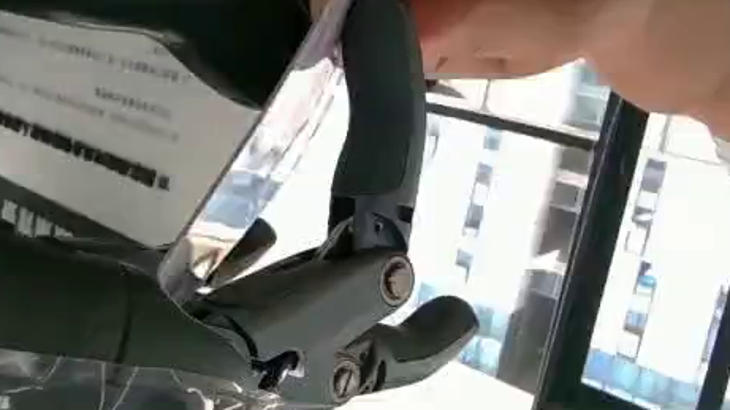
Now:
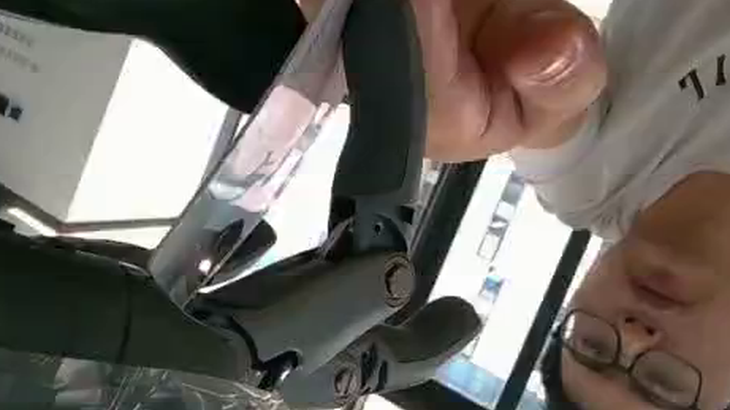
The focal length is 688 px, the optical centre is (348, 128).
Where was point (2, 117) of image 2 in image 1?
[152, 189]
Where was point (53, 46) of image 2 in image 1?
[188, 114]
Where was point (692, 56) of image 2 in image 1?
out of view
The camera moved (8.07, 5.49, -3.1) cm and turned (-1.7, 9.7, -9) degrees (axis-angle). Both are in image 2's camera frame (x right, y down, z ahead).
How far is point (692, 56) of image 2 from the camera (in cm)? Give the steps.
In image 1: out of view, so can't triangulate
Depth by eye ≈ 70.3 cm
